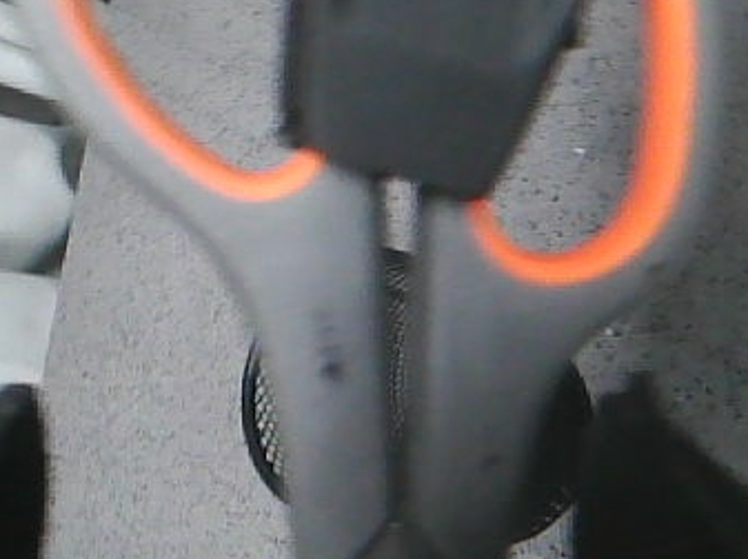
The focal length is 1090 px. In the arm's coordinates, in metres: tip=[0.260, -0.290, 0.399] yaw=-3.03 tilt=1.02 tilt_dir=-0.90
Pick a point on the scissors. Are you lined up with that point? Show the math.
Scissors: at (349, 333)
Where the gripper would land if lowered straight down: (313, 466)
Error right in the image ≈ 0.014 m
Error up in the image ≈ 0.009 m
Image right, in the arm's axes = (cos(yaw), sin(yaw)) = (cos(-3.03), sin(-3.03)) = (-0.994, -0.111)
Image up, in the arm's axes = (-sin(yaw), cos(yaw)) = (0.111, -0.994)
Move = error right · image right + error up · image up = 0.014 · (-0.994, -0.111) + 0.009 · (0.111, -0.994) = (-0.013, -0.010) m
Target = tip + move = (0.260, -0.290) + (-0.013, -0.010) = (0.247, -0.300) m
Length of the move = √((-0.013)² + (-0.010)²) = 0.016 m
Lined up (within 0.02 m)? 0.016 < 0.02, so yes
